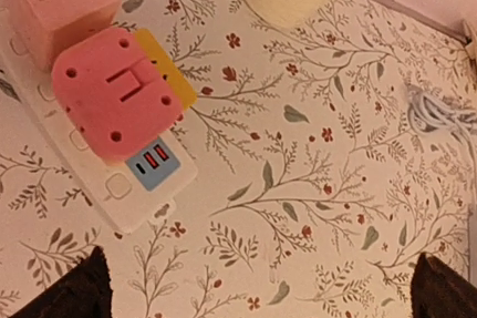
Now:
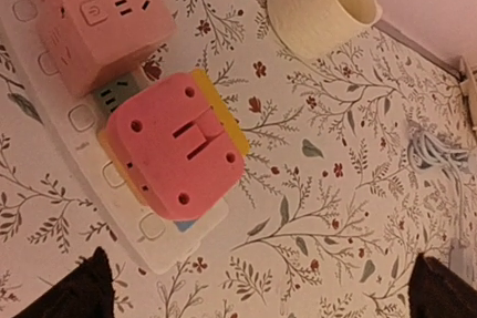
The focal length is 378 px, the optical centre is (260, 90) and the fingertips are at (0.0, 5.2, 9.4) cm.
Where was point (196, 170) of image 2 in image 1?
[129, 111]
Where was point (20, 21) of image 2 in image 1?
out of view
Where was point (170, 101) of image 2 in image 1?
[104, 51]
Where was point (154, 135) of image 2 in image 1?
[88, 81]
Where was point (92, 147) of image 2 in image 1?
[59, 115]
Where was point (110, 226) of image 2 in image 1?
[84, 192]
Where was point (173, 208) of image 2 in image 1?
[105, 145]
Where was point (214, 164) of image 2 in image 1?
[148, 106]
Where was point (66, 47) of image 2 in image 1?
[27, 24]
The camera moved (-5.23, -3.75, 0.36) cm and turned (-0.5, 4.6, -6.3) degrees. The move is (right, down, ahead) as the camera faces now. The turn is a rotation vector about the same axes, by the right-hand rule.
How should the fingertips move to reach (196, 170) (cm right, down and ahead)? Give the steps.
Same point in image 1: (129, 111)
Lens distortion: small
Without the rotation = (129, 111) rotated by (0.5, -4.6, 6.3) degrees = (93, 92)
Parallax in x = 93 − 196 = -103 px
Pixels from centre = 93 − 260 = -167 px
Depth = (focal length × move right − pixels from centre × move ahead) / parallax = (378 × (-5.23) − (-167) × 0.36) / (-103) = (-1976.94 − (-60.12)) / (-103) = -1916.82 / (-103) = 18.6 cm
Right of the camera = (x − centre x) × depth / focal length = (196 − 260) × 18.6 / 378 = -3.1 cm
Down from the camera = (y − centre y) × depth / focal length = (170 − 90) × 18.6 / 378 = 3.9 cm
Offset = (right, down, depth) − fingertips = (-3.1, 3.9, 18.6) − (0.0, 5.2, 9.4) = (-3.1, -1.3, 9.2) cm
Is that point where the fingertips would close? no
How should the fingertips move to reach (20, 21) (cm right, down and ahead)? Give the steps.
Same point in image 1: out of view, so can't triangulate
Depth ≈ 21.1 cm
Right of the camera ≈ -15.7 cm
Down from the camera ≈ -4.5 cm
Offset = (right, down, depth) − fingertips = (-15.7, -4.5, 21.1) − (0.0, 5.2, 9.4) = (-15.7, -9.7, 11.7) cm
Is that point where the fingertips would close? no
